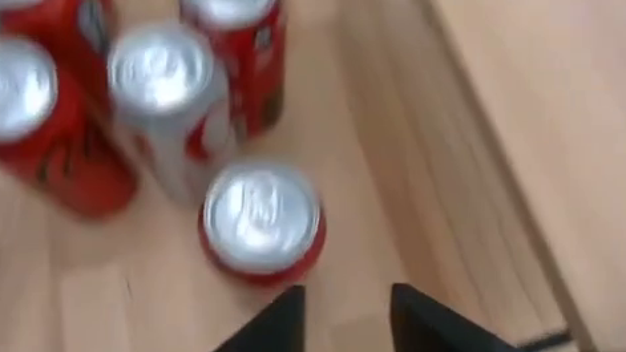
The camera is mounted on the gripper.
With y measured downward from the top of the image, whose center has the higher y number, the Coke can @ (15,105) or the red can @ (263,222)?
the red can
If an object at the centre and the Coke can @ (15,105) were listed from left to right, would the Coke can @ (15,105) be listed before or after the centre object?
before
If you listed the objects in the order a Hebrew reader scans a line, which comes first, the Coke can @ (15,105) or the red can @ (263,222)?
the red can
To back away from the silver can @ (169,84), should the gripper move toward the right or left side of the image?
right
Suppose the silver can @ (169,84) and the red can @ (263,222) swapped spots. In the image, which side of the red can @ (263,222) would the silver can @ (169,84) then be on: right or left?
right
